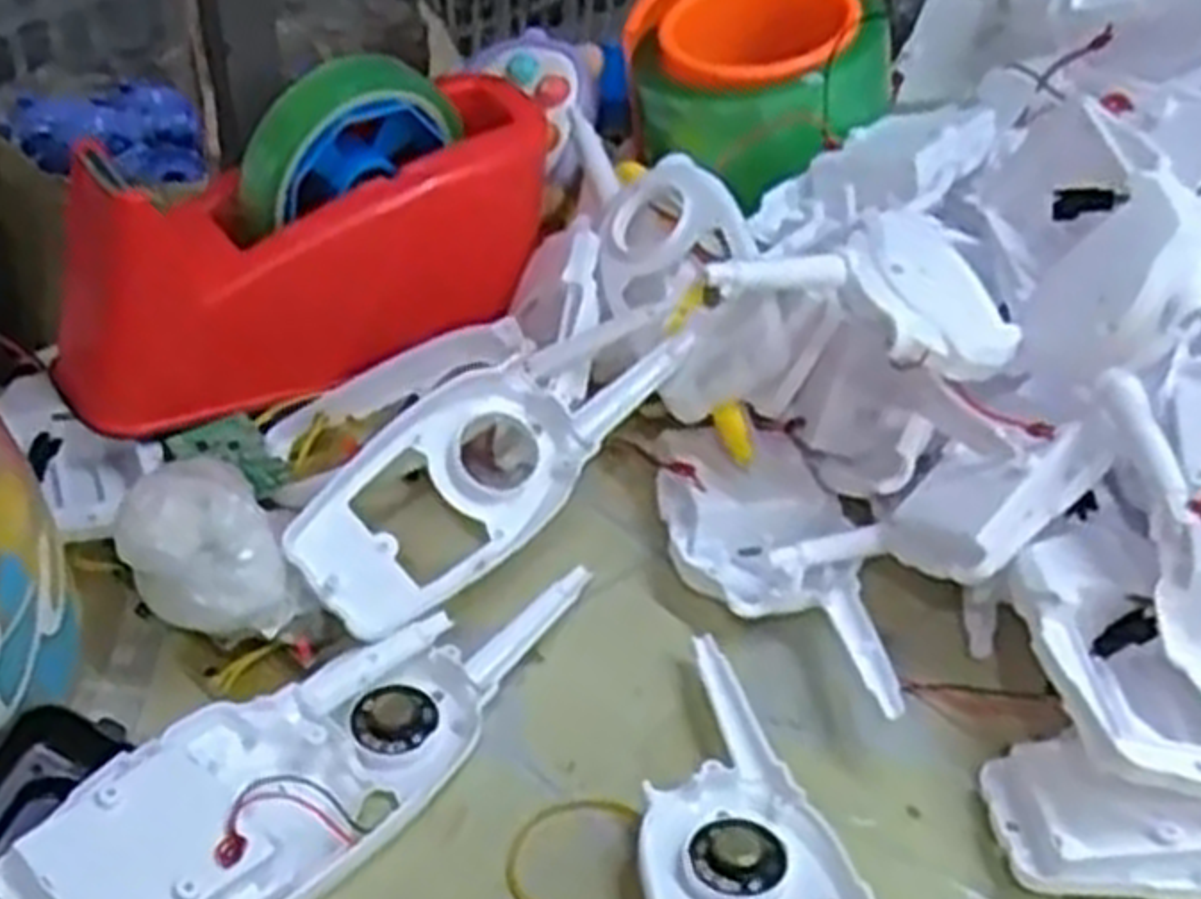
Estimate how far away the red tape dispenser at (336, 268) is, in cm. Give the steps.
Edges: (62, 301), (542, 210)
Actual span ≈ 19.0 cm
Span in pixels = sqrt((542 - 62)^2 + (301 - 210)^2) = 489 px
Focal length ≈ 1420 px
Distance from the camera = focal length * actual span / span in pixels = 1420 * 19.0 / 489 = 55.2 cm
